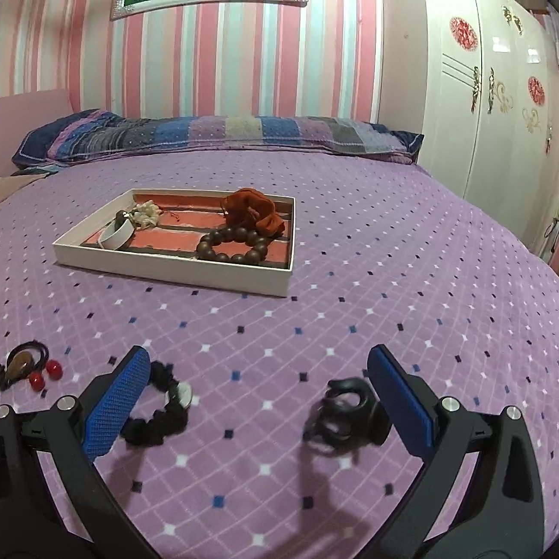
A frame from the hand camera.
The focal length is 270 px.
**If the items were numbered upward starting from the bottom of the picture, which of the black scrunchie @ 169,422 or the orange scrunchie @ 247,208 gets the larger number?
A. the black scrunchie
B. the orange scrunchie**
B. the orange scrunchie

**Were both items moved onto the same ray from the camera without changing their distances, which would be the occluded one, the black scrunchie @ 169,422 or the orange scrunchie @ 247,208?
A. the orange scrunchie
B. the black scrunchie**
A. the orange scrunchie

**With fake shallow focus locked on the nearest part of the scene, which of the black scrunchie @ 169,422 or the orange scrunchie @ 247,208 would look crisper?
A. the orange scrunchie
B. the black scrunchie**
B. the black scrunchie

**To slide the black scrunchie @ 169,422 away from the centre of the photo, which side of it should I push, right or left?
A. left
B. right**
B. right

